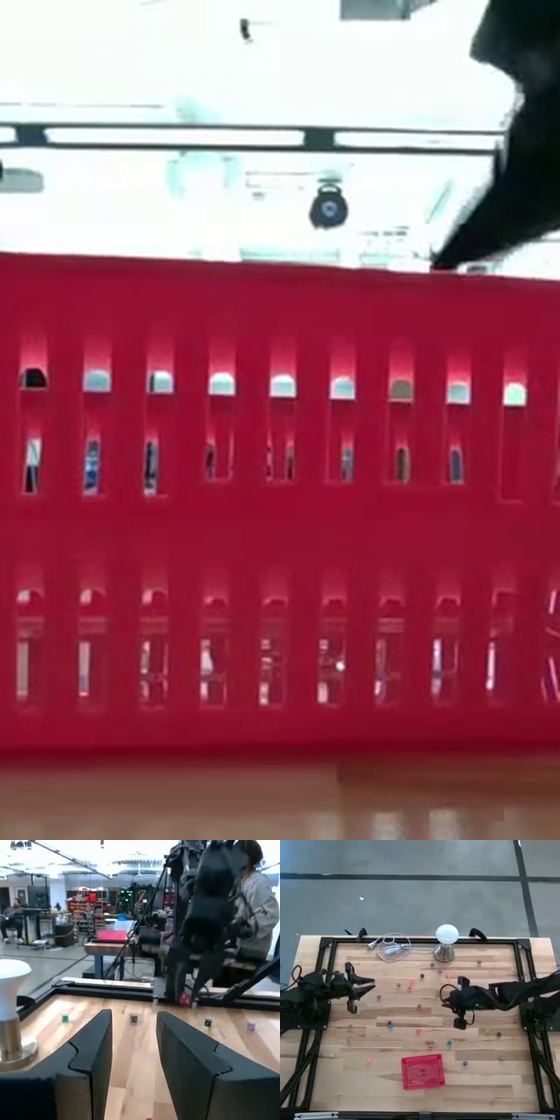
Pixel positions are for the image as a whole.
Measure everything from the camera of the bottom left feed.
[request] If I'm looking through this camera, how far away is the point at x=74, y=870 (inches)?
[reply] The camera is 180.6 in from the point at x=74, y=870.
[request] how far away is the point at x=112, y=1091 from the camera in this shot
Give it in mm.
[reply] 360 mm or so.
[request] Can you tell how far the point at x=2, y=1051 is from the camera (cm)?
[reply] About 40.7 cm.
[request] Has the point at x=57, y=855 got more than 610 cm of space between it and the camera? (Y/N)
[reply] N
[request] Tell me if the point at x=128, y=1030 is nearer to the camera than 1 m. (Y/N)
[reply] Y
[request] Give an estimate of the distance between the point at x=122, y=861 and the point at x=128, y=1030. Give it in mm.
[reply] I'd say 4644 mm.
